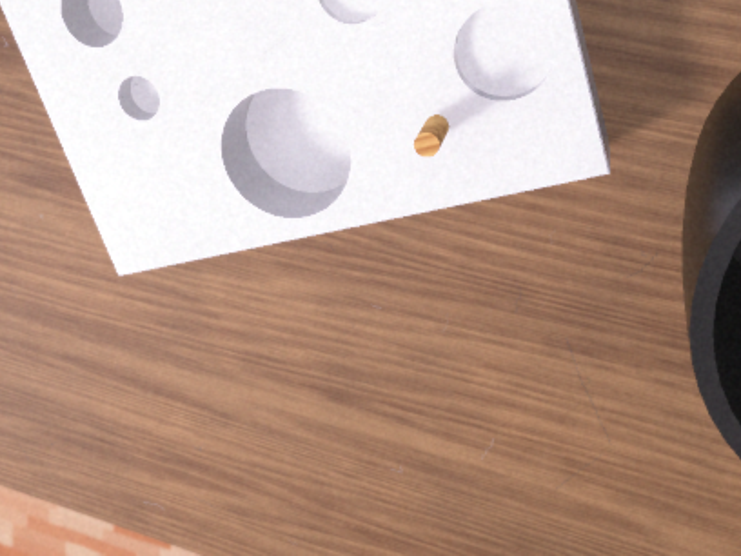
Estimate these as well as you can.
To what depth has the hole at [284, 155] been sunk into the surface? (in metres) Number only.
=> 0.021
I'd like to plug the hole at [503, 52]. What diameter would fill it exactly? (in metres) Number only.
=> 0.025
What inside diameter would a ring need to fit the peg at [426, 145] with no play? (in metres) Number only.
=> 0.006
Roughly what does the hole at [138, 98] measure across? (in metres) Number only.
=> 0.013
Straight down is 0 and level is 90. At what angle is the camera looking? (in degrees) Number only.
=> 30
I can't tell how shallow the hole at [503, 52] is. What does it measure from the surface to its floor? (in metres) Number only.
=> 0.005
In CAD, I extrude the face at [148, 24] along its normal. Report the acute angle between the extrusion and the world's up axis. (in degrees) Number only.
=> 0
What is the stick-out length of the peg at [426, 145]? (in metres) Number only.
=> 0.016
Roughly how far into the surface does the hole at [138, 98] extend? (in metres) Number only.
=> 0.008
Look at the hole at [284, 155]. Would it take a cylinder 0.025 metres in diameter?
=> Yes.
